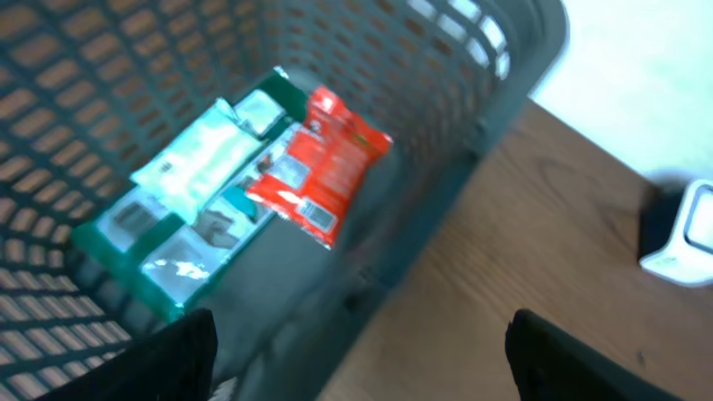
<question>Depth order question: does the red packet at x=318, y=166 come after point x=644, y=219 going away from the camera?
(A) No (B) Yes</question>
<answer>(A) No</answer>
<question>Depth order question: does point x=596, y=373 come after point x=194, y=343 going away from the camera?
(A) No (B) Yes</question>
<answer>(A) No</answer>
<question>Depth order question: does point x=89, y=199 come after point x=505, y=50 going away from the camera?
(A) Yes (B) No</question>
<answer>(A) Yes</answer>
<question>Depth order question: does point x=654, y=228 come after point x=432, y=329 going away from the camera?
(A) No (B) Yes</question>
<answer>(B) Yes</answer>
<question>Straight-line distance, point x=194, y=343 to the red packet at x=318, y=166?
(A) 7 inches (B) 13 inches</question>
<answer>(B) 13 inches</answer>
